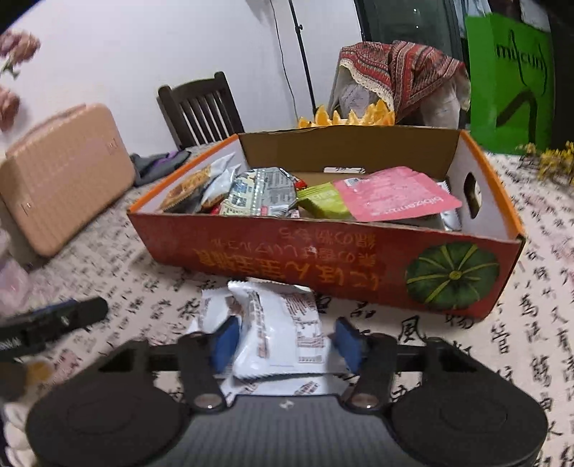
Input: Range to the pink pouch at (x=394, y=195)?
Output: 0.162 m.
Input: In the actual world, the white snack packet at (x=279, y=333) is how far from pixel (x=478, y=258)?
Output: 0.116 m.
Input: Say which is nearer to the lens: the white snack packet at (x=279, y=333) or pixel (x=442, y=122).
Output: The white snack packet at (x=279, y=333).
